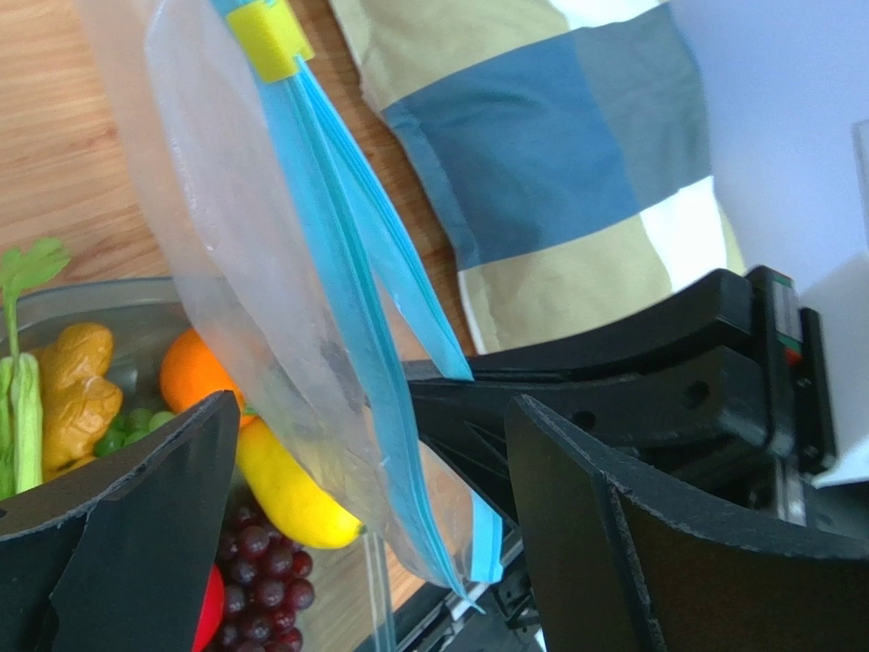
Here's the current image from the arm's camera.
**Question:** How much more must the gripper move forward for its fingers to be level with the zipper at [357, 320]? Answer in centimeters.
**Answer:** 2.1 centimetres.

**Question:** Sideways, where's the zipper at [357, 320] compared to the fingertips? Answer in centimeters.
**Answer:** Left 0.4 centimetres.

